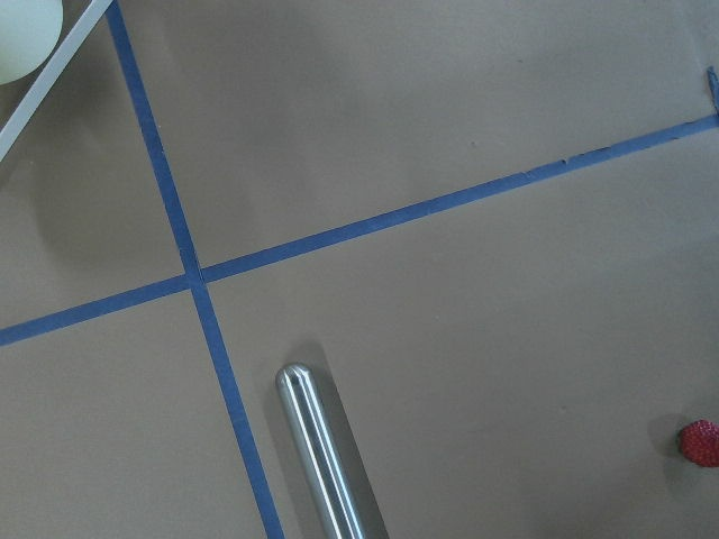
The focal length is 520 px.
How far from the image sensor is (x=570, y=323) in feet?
1.182

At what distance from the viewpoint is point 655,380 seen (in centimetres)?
36.5

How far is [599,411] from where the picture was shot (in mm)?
358

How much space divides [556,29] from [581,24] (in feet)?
0.067

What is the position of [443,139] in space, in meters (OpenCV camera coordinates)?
(0.057, -0.091, 0.360)

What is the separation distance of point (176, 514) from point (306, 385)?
110 millimetres

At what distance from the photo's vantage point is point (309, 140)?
0.348m

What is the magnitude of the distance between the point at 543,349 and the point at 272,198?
209 millimetres

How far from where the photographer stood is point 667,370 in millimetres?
367

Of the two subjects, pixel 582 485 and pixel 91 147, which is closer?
pixel 91 147

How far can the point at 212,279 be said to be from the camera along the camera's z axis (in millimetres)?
333

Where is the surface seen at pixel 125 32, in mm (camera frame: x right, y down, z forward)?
(-152, -156, 338)

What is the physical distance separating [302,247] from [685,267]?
0.274 metres

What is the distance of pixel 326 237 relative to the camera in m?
0.345

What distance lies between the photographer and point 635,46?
1.261ft

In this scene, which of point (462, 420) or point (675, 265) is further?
point (675, 265)

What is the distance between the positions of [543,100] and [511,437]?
23.5 centimetres

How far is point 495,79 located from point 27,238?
325 millimetres

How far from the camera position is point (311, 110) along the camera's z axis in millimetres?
350

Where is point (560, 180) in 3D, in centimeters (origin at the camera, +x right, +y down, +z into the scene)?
(14.1, -6.5, 36.8)

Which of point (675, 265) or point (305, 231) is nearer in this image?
point (305, 231)
